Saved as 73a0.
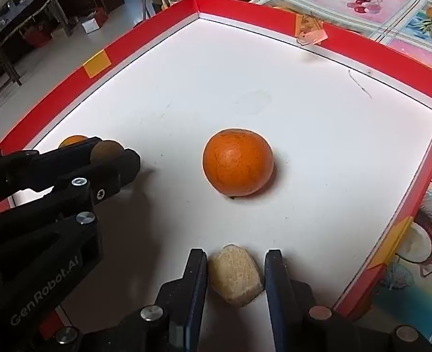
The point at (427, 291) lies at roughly 98 mm from the camera.
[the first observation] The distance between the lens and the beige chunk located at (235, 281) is 109 mm.
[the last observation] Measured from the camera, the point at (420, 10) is 230 mm away.
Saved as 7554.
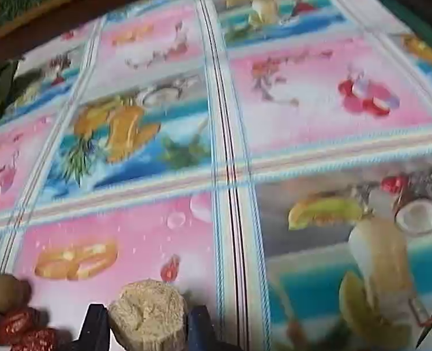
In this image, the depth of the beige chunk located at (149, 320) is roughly 107 mm.
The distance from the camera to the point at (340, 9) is 309 mm.
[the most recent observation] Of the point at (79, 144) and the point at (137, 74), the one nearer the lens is the point at (79, 144).
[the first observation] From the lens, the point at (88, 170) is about 122 mm away.
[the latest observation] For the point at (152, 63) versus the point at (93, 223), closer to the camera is the point at (93, 223).
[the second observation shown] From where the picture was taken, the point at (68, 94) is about 326 mm away.
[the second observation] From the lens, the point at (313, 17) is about 308 mm away.
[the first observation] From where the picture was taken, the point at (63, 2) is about 3055 mm away.
